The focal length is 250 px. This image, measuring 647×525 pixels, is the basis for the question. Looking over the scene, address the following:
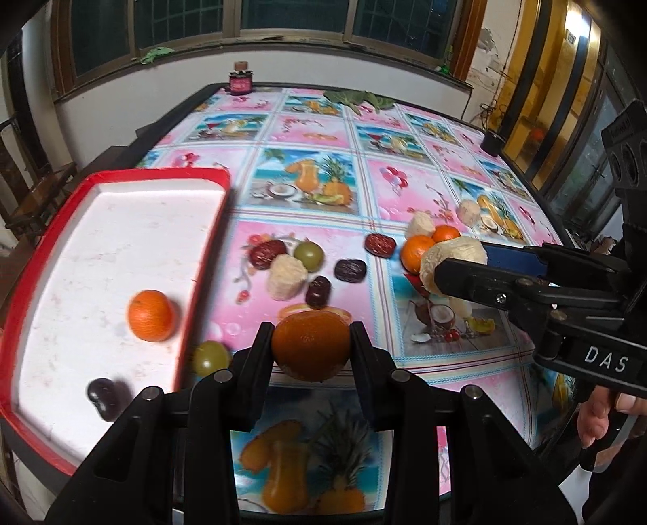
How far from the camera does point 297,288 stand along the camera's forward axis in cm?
18.3

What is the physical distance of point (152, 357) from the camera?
0.14m

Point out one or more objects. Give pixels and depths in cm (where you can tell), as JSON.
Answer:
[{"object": "sugarcane chunk", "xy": [451, 250], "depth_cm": 12.0}, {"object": "dark date", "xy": [106, 398]}, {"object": "red tray", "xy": [161, 236], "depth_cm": 20.6}]

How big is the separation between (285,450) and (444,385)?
126 mm

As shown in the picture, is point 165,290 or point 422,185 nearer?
point 165,290

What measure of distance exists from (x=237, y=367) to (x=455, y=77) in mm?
1660

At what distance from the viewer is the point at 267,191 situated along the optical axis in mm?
268

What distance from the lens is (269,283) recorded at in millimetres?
181

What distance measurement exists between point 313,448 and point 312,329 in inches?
3.64

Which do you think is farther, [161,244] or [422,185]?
[422,185]

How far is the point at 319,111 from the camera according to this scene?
0.45 m

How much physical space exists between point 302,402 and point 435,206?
0.904 feet

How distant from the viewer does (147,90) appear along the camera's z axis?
37.47 inches

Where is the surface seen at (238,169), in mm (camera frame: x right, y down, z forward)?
(-92, -122, 291)

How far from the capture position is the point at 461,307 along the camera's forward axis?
0.20 m

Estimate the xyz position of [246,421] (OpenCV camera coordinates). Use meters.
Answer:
(-0.019, 0.048, 0.063)

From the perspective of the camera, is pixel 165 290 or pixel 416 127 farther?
pixel 416 127

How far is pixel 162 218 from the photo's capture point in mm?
220
